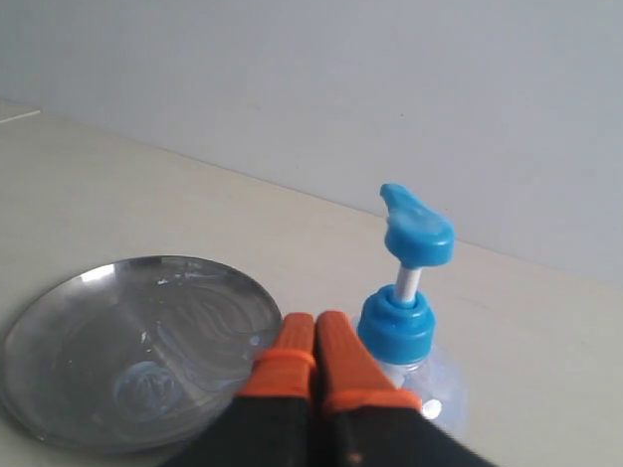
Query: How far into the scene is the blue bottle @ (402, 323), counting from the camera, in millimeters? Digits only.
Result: 228
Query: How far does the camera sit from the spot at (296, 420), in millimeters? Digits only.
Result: 74
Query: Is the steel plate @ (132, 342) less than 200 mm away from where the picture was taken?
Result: No.
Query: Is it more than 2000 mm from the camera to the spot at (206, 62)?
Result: No.
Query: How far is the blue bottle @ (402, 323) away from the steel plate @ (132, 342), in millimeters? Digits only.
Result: 354
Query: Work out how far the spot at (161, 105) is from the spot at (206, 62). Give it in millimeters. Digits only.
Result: 140
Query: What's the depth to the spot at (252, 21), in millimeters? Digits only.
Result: 717
